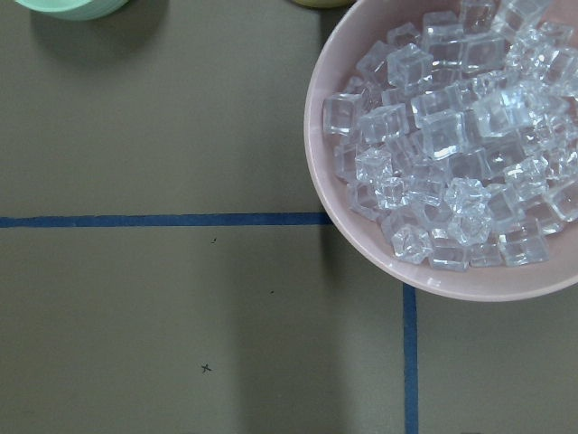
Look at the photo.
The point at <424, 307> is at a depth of 327 millimetres.
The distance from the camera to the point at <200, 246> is 356 millimetres.
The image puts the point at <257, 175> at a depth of 351 millimetres.
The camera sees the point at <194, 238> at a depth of 358 millimetres.
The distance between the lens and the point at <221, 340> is 351 millimetres.
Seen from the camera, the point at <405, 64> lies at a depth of 273 millimetres.
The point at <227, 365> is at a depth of 350 millimetres.
